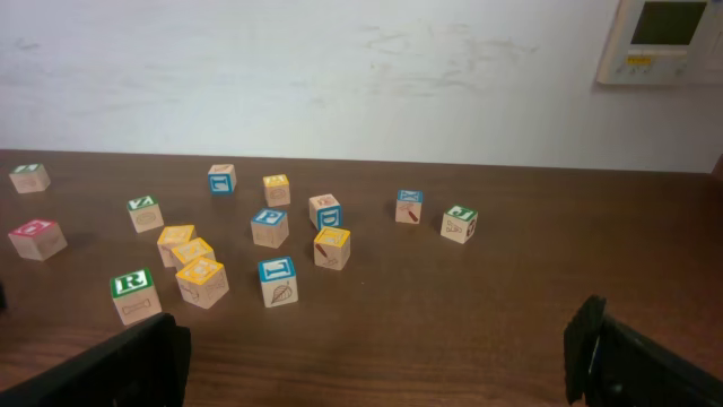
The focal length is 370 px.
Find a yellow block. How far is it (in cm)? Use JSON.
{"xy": [332, 236], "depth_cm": 37.5}
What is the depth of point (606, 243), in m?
0.43
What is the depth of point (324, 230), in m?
0.39
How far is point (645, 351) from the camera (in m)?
0.07
